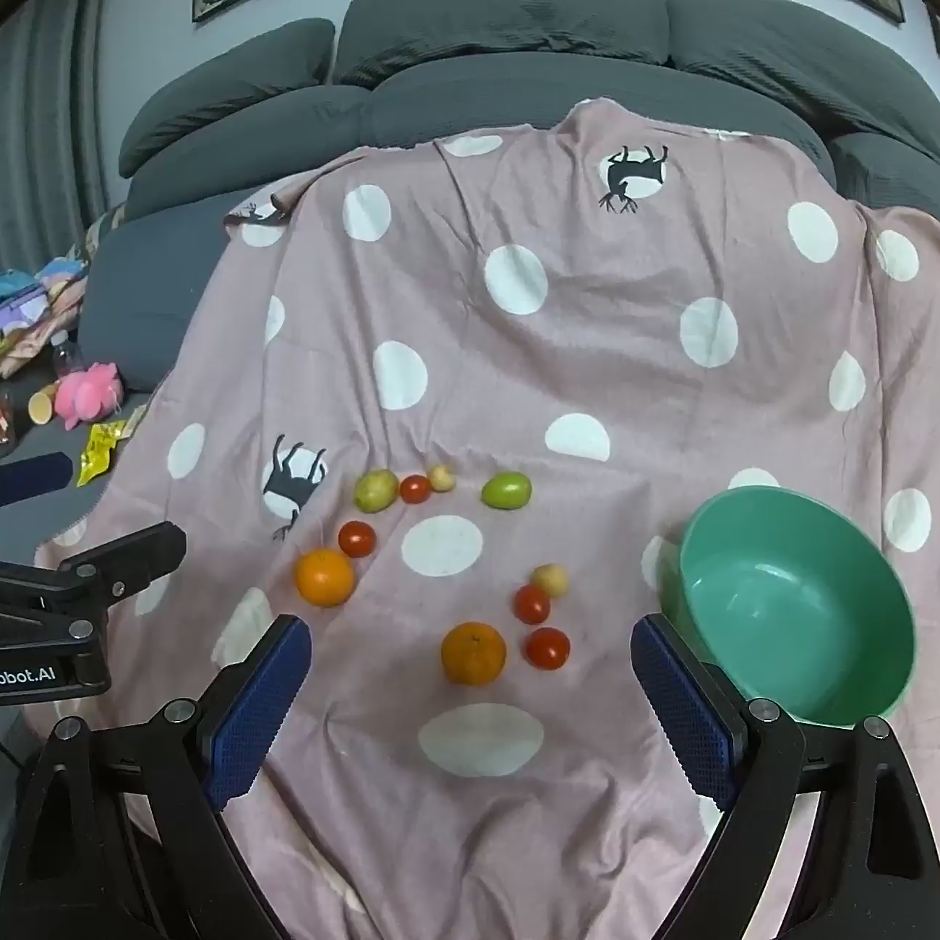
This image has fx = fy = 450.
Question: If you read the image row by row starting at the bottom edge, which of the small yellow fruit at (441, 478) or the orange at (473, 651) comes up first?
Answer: the orange

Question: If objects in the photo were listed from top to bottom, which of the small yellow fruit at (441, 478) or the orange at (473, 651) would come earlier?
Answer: the small yellow fruit

